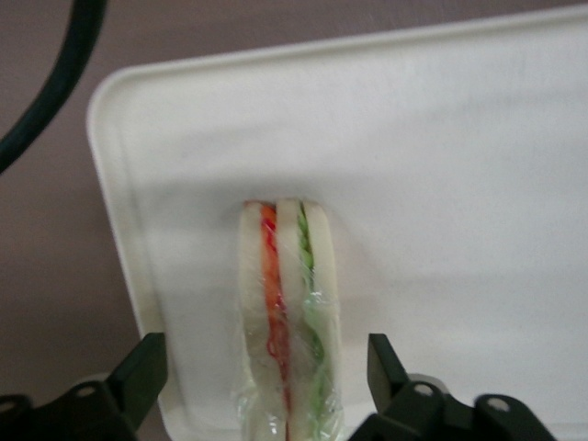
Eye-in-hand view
Could you estimate how far the sandwich @ (287, 313) is from the camera (m)? 0.166
Could you estimate how far the cream tray @ (459, 138) is from the camera (m)? 0.191
Could you estimate how far point (431, 403) is from the camera (m)? 0.099
Could you estimate how far point (115, 81) is from the camera (m)? 0.191
Could you estimate how far point (367, 134) is from the camera (m)? 0.195
Could you estimate how far point (109, 26) is from the camera (m)? 0.192
